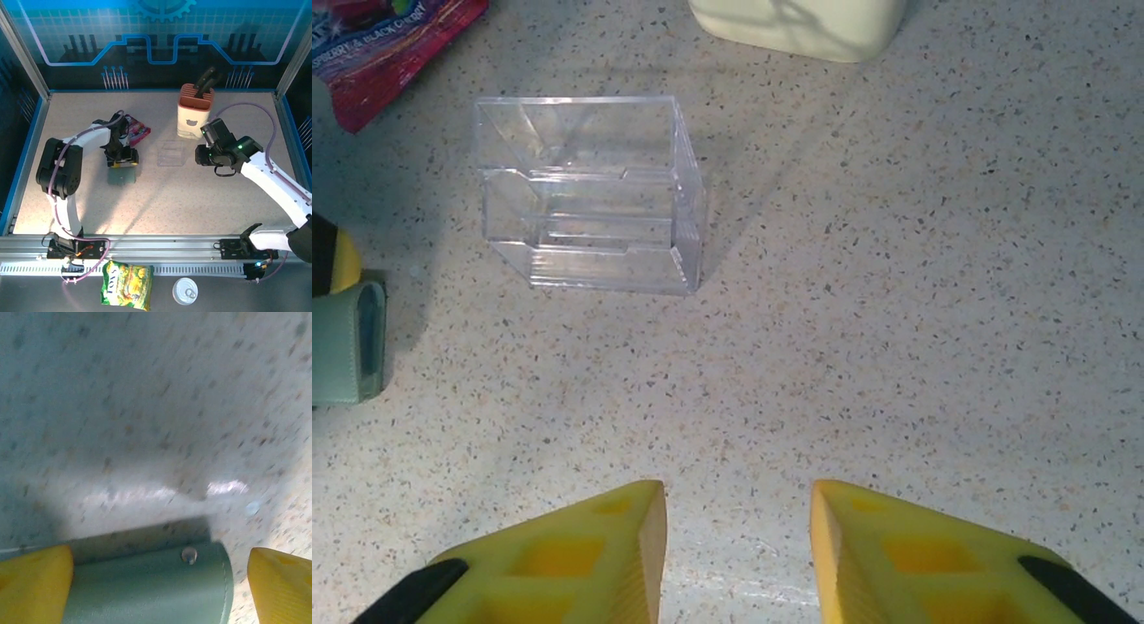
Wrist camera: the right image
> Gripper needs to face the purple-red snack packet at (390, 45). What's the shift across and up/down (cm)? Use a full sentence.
The horizontal and vertical correction to target the purple-red snack packet at (390, 45) is 19.6 centimeters to the left and 8.4 centimeters up.
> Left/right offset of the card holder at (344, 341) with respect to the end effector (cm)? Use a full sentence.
To line the gripper up with the card holder at (344, 341), it needs to move 22.2 centimeters to the left.
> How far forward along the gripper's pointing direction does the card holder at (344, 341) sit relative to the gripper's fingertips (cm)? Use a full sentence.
Only counting the approach direction, the card holder at (344, 341) is forward of the fingertip plane by 18.2 centimeters.
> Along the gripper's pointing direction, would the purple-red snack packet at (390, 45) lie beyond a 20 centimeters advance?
Yes
